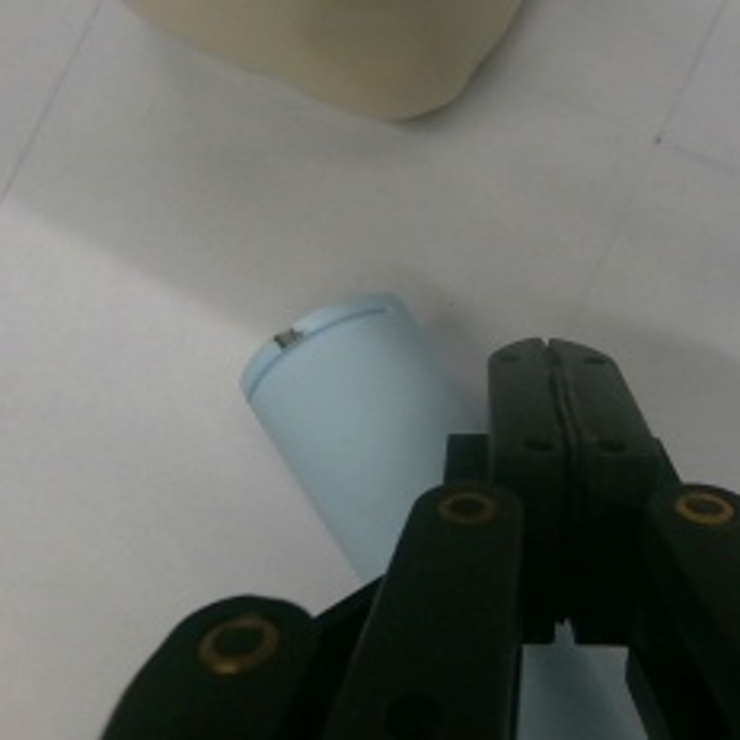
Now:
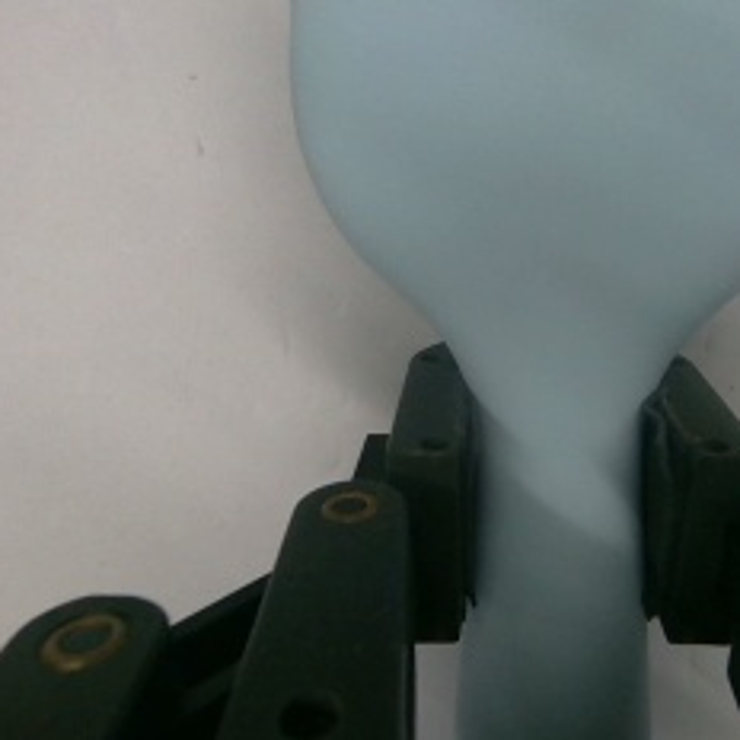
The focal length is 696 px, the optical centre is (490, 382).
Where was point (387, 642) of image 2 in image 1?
on the gripper
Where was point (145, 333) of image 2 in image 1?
out of view
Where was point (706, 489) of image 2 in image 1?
on the gripper
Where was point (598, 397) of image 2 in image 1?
out of view
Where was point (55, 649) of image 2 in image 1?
on the gripper
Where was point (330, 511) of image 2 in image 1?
on the gripper
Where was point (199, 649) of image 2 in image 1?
on the gripper
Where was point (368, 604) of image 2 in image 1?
on the gripper
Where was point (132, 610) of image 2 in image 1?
on the gripper
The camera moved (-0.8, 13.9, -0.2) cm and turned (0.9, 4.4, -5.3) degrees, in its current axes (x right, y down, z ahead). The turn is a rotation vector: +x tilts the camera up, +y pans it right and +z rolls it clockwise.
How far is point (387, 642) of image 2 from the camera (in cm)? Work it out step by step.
In image 1: it moves with the camera, so can't triangulate
Depth ≈ 5.4 cm
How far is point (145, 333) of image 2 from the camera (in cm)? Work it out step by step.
In image 1: out of view, so can't triangulate
Depth ≈ 12.1 cm
